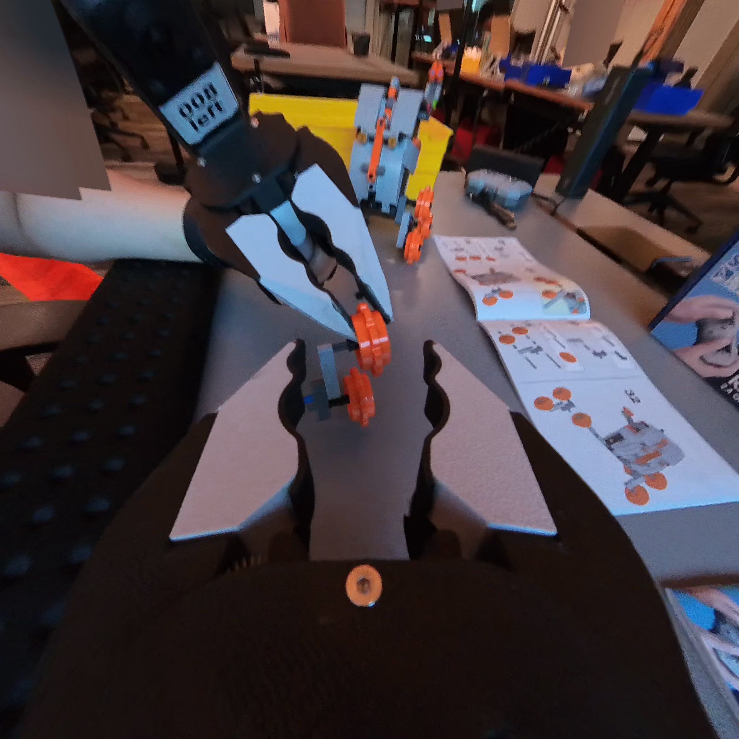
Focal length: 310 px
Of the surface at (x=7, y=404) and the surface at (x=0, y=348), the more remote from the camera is the surface at (x=0, y=348).
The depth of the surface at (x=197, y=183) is 186 millimeters.
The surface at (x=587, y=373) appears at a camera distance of 265 millimeters.
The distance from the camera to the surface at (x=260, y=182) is 178 millimeters.
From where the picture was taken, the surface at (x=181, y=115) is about 169 millimeters away.
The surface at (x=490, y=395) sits 99 millimeters from the camera.
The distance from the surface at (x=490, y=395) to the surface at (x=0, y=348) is 526 millimeters.
